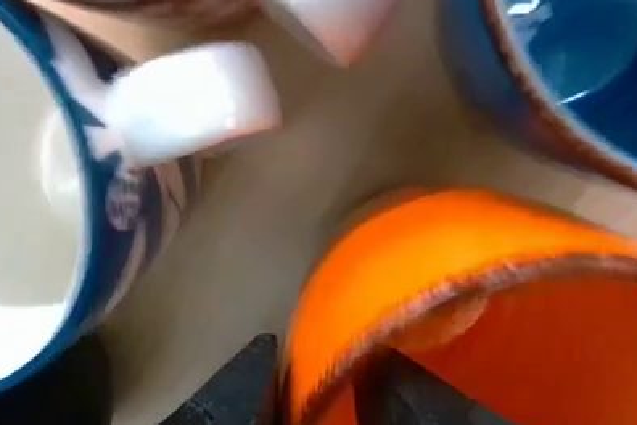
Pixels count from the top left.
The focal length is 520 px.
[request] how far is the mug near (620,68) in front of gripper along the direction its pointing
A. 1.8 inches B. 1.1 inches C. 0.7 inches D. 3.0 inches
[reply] D
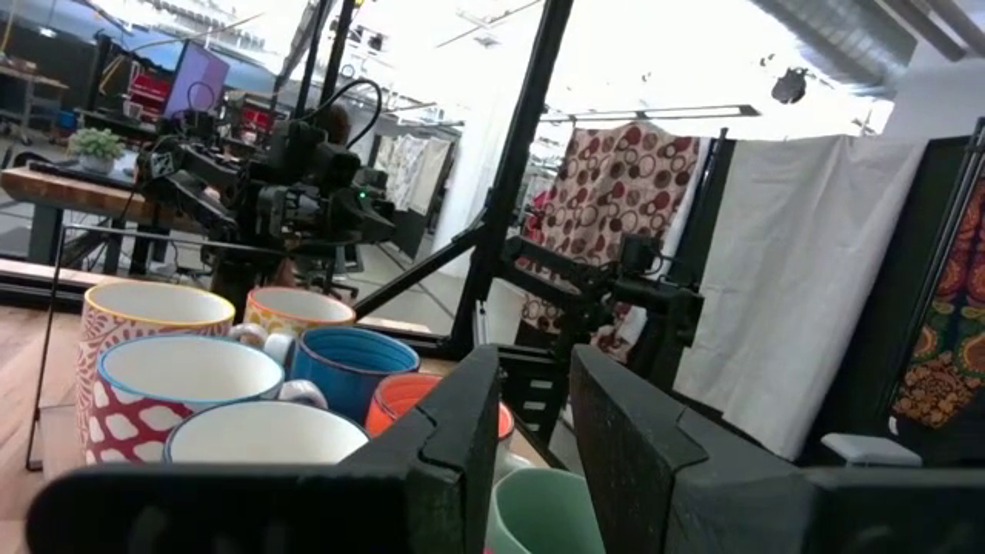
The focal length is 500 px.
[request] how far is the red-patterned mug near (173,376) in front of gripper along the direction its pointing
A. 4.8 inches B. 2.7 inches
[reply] A
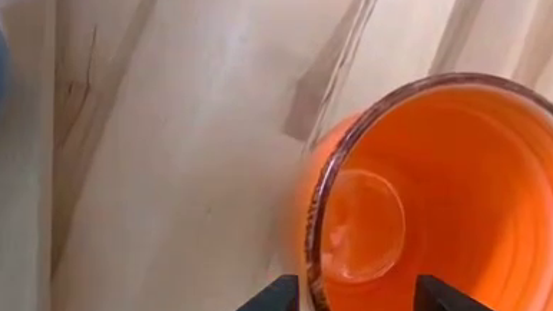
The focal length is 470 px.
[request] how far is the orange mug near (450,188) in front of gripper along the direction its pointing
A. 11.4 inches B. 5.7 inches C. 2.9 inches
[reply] C
